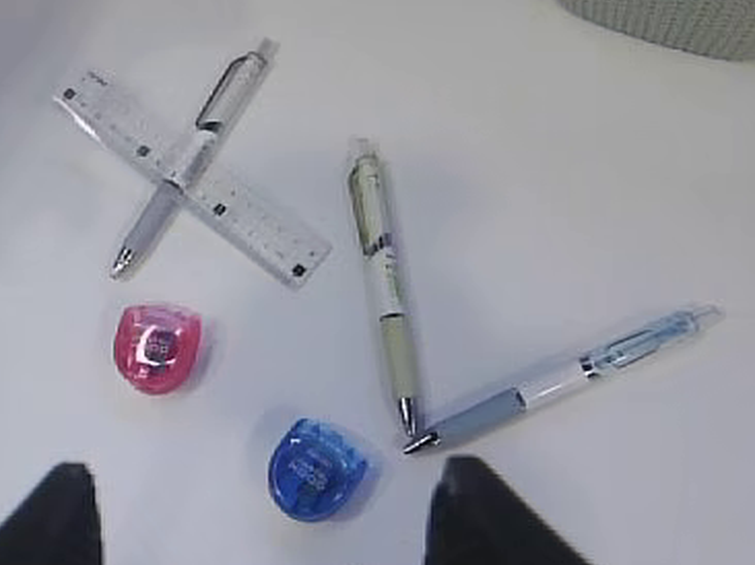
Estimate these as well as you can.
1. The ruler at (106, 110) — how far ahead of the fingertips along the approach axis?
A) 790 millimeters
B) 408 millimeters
B
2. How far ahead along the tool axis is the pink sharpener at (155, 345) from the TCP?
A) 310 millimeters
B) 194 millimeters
A
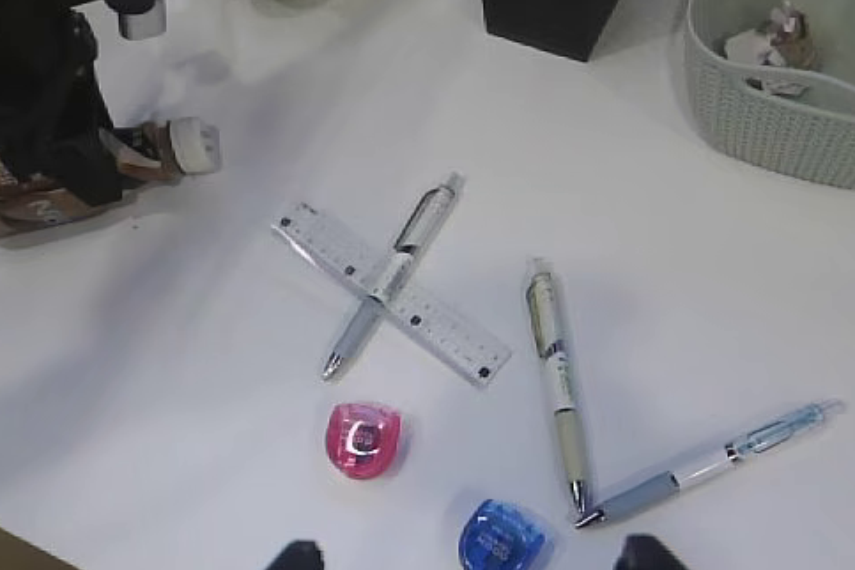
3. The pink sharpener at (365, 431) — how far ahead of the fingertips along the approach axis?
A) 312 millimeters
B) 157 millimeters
A
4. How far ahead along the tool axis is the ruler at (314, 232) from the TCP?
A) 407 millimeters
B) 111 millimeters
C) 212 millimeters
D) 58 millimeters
A
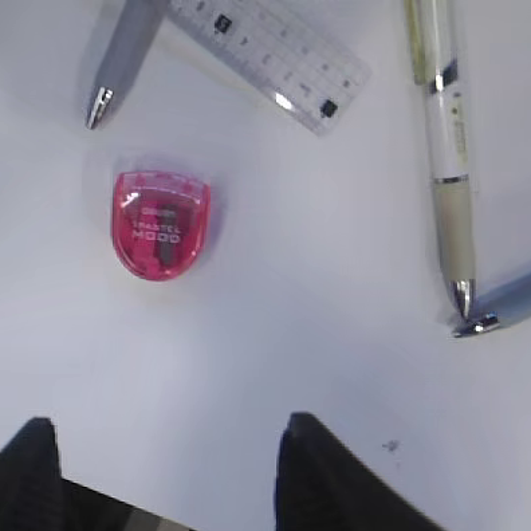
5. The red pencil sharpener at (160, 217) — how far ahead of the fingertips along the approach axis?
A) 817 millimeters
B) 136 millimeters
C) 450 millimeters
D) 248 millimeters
B
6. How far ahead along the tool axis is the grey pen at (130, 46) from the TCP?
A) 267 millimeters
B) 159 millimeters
B
